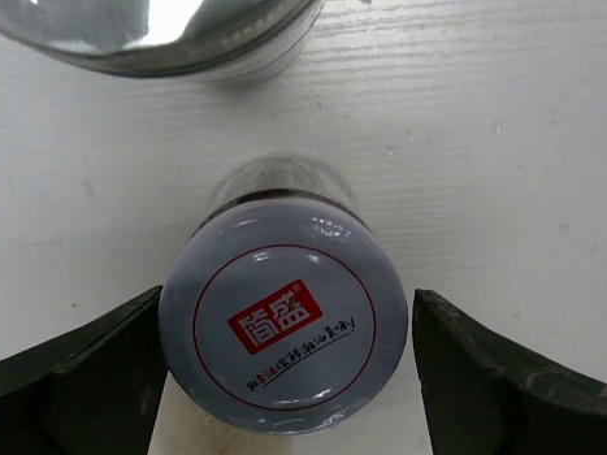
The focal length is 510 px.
the point at column 455, row 265 vs the point at column 245, row 363 depth delta: 0.097 m
spatial distance the point at column 579, row 9 to the point at column 348, row 24: 0.090 m
the point at column 194, row 198 depth estimate: 0.210 m
the point at column 455, row 265 distance from the point at column 194, row 198: 0.115 m
